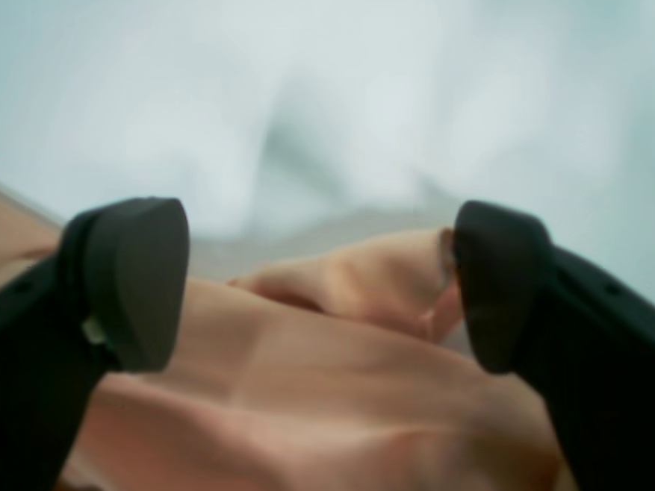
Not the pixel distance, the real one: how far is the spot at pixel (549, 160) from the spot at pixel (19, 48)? Roughly 0.302 metres
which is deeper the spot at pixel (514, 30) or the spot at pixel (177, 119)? The spot at pixel (177, 119)
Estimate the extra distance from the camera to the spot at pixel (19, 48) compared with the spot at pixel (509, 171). Roughly 0.102 metres
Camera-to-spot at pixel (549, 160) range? Roughly 0.142 metres
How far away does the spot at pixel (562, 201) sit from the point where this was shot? Roughly 0.139 metres
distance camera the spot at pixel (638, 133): Roughly 0.135 metres
